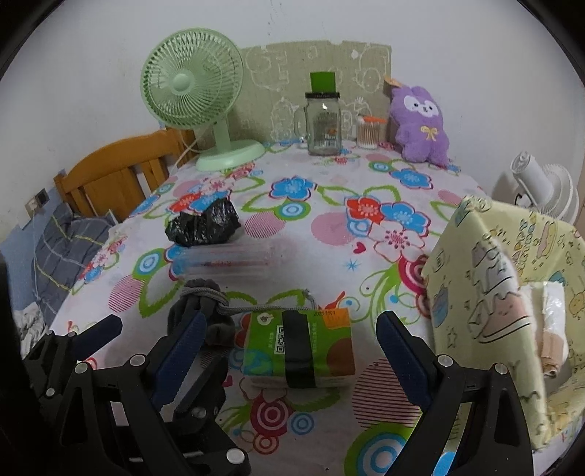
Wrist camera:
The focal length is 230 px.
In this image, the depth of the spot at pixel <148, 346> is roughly 0.167 m.
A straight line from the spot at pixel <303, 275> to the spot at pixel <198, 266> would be 0.108 m long.
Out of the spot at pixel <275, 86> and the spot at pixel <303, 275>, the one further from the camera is the spot at pixel <275, 86>.
